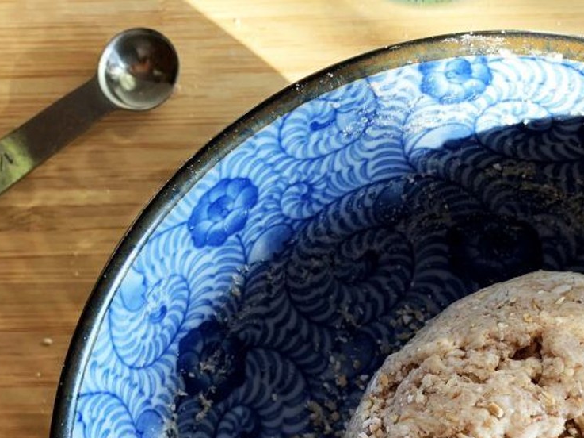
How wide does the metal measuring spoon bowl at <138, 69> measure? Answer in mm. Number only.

18

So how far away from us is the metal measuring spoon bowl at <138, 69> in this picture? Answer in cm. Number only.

35.8

